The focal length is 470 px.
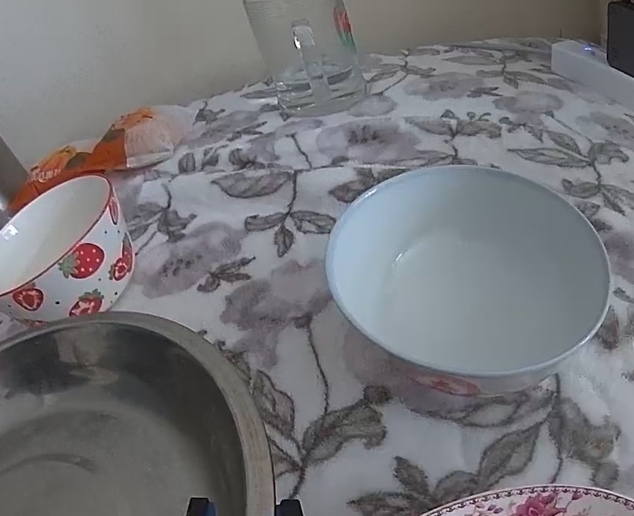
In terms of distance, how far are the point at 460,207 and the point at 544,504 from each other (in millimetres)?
132

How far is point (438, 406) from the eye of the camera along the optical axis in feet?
0.601

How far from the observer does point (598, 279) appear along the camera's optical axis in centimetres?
15.5

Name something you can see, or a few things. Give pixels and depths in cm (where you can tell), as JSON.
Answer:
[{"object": "large steel basin", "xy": [48, 500], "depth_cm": 15.1}, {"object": "glass mug", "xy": [305, 52]}, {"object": "strawberry bowl", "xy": [54, 255]}, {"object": "power strip", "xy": [609, 74]}, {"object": "pale round bowl", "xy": [465, 278], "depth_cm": 20.3}]

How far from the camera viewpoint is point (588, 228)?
6.75 inches

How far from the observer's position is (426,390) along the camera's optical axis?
19.0 cm

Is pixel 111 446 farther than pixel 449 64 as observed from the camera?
No

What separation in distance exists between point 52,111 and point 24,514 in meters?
0.506

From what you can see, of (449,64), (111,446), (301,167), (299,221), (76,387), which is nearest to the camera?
(111,446)

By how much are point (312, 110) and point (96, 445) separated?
12.62 inches

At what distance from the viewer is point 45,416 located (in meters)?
0.183

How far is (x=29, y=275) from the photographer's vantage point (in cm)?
29.6

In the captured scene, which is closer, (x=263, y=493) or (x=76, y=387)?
(x=263, y=493)

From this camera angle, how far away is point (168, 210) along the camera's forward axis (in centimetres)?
33.7

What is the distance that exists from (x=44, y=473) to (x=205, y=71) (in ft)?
1.559

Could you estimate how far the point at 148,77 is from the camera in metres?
0.505

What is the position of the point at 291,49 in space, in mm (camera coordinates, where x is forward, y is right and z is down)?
(357, -13, -173)

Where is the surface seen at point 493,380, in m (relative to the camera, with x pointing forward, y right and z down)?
(0.135, 0.056, 0.035)
